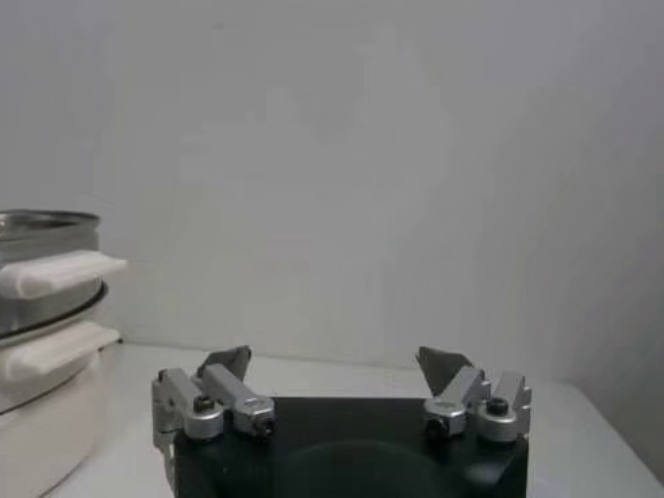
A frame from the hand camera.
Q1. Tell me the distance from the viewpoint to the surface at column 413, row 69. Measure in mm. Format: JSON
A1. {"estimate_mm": 562}

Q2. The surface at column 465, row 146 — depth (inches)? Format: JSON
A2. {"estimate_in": 22.3}

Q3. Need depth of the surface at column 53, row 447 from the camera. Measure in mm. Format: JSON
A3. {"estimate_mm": 347}

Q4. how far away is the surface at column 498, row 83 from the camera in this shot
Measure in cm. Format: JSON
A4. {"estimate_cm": 54.9}

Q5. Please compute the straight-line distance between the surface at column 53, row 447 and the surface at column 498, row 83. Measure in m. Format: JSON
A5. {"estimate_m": 0.598}

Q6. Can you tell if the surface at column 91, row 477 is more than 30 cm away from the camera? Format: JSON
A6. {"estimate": true}

